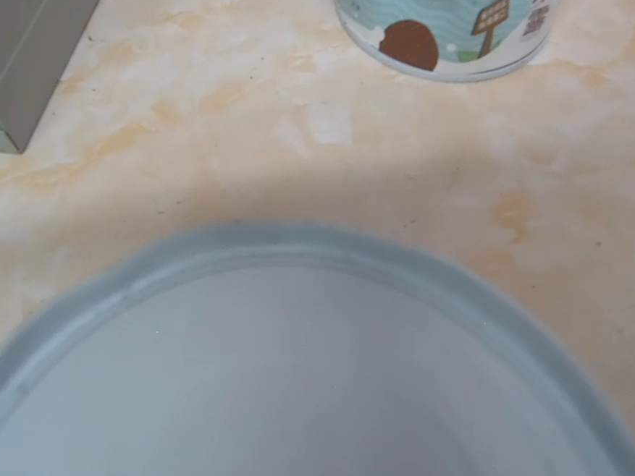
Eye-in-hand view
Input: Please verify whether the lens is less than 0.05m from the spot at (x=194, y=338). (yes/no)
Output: no
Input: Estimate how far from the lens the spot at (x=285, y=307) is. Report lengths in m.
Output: The camera's distance to the spot at (x=285, y=307) comes out to 0.120m.
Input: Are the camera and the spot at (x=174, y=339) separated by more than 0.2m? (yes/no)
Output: no
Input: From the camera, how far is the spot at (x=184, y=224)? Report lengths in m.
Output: The spot at (x=184, y=224) is at a depth of 0.128m.
